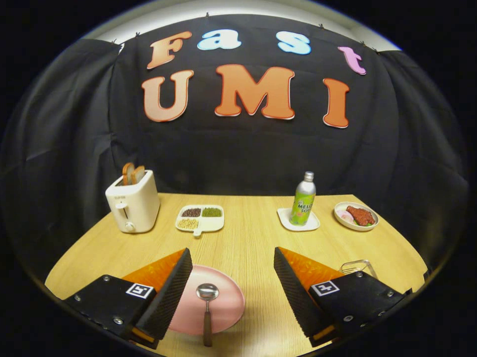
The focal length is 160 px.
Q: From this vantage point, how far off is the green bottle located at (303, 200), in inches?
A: Around 17.2 inches
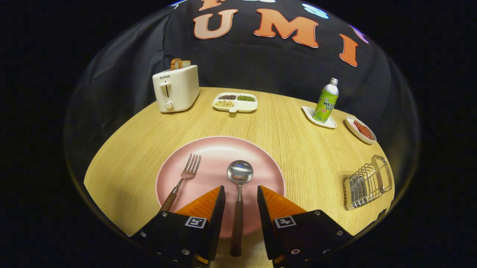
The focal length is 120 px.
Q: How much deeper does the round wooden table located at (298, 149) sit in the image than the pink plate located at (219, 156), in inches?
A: Around 1.6 inches
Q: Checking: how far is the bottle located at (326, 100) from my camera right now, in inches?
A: Around 12.3 inches
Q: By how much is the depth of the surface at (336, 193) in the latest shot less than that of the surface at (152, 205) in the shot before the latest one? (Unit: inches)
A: 12.1 inches
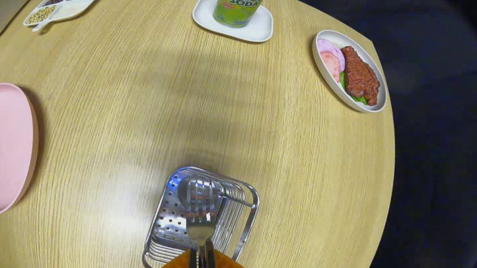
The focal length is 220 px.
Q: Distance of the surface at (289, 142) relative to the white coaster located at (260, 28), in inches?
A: Around 8.7 inches
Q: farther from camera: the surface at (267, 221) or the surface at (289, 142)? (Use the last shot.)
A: The surface at (289, 142)
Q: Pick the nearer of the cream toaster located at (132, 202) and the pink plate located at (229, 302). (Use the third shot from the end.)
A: The pink plate
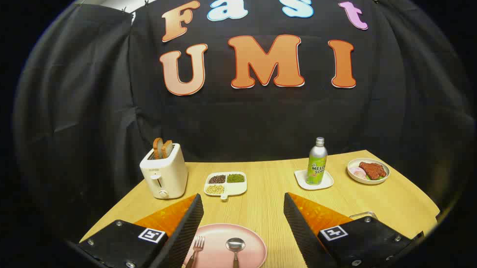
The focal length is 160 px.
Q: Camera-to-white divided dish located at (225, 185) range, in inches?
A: Around 21.6 inches
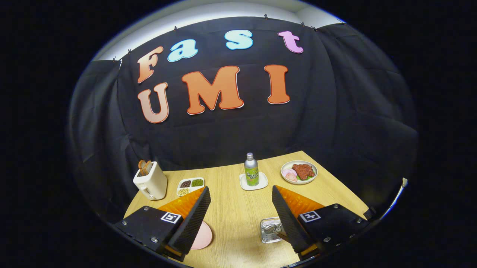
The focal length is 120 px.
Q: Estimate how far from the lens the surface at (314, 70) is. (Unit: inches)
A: Around 25.1 inches
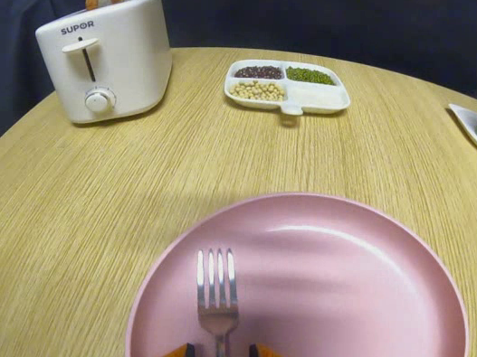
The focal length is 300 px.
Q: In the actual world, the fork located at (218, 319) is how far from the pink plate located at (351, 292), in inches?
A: Around 3.5 inches
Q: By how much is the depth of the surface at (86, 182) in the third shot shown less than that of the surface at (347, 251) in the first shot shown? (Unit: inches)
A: 5.5 inches
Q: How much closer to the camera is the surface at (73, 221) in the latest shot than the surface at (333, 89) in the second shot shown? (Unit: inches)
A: 2.4 inches
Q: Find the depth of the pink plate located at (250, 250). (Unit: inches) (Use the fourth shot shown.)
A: Around 10.6 inches
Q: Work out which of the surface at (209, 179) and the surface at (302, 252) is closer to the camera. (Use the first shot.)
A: The surface at (302, 252)
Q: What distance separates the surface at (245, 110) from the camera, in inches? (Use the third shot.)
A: Around 10.9 inches
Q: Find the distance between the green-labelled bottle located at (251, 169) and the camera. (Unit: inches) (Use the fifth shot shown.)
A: Around 19.3 inches
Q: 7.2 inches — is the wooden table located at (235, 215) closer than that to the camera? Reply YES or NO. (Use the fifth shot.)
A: NO
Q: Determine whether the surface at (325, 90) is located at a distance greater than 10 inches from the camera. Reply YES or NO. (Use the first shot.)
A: YES
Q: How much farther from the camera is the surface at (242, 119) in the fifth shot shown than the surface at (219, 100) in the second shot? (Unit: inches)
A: 13.4 inches
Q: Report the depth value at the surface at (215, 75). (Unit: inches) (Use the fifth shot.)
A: Around 25.0 inches
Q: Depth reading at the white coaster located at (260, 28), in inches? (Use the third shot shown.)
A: Around 12.7 inches
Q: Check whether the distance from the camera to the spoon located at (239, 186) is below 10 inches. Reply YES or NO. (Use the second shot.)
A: YES
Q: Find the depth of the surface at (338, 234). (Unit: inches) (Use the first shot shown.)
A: Around 16.2 inches
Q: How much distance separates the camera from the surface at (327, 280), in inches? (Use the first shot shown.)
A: Around 2.8 inches
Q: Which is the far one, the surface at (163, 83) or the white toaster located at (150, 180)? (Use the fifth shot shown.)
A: The surface at (163, 83)
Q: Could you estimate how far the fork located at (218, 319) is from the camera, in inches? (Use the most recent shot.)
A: Around 5.9 inches
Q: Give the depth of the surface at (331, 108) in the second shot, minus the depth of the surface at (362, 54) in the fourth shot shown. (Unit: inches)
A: -9.9 inches
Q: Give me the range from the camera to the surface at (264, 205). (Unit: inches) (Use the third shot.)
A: Around 10.0 inches
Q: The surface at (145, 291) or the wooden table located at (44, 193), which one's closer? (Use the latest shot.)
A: The surface at (145, 291)
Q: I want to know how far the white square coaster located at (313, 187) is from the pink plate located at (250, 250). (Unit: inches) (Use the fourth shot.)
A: Around 13.0 inches
